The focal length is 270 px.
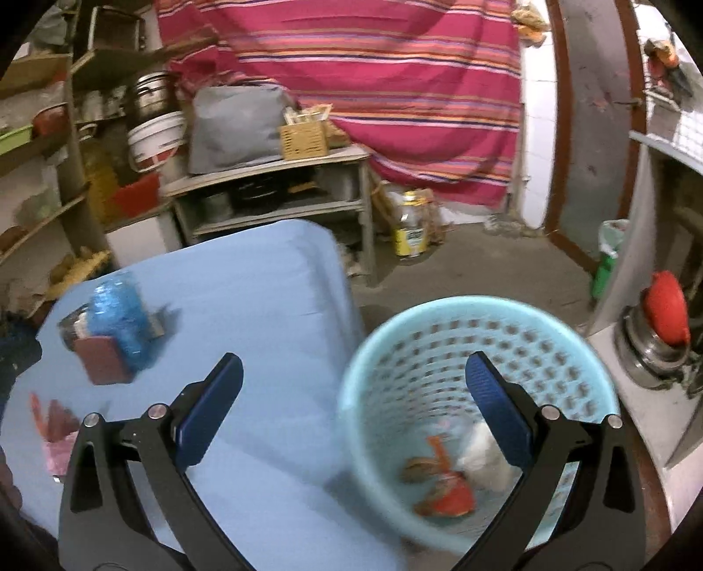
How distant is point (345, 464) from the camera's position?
0.546 ft

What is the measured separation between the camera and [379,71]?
97.7 centimetres

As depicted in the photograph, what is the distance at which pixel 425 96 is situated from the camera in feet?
3.477

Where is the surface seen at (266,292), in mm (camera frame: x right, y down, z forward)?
(-112, 17, 346)

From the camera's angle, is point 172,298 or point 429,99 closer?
point 172,298

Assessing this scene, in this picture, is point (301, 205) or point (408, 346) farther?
point (301, 205)

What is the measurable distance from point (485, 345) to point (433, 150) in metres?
1.221

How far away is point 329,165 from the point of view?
3.157 feet

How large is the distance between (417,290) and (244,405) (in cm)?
97.6

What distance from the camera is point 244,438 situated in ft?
0.610

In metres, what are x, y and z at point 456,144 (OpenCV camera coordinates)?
(0.546, -0.703, 1.213)

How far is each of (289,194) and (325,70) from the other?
2.042 ft

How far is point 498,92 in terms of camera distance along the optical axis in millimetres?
1031

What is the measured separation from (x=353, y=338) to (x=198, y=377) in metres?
0.183

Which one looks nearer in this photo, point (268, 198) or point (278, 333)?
point (278, 333)

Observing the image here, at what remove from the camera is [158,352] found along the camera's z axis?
0.266 metres

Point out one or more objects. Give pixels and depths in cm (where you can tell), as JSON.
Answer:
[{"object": "table", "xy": [264, 280], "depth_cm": 37.0}, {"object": "light blue basket", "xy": [440, 334], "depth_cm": 28.2}, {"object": "yellow jar", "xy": [411, 229], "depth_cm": 119.6}, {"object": "red lid", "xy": [666, 308]}]

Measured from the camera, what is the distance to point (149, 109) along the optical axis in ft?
2.423
